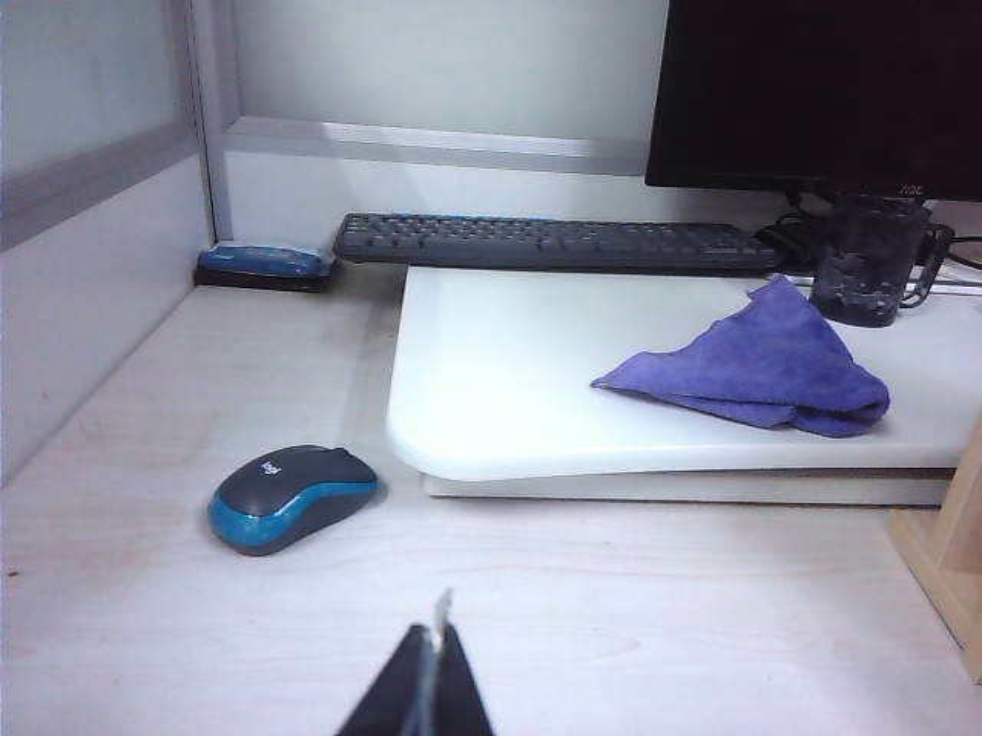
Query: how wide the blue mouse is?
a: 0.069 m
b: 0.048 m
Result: b: 0.048 m
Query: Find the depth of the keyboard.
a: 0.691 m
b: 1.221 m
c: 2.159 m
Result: a: 0.691 m
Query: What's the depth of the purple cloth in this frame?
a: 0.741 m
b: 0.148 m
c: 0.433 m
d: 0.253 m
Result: c: 0.433 m
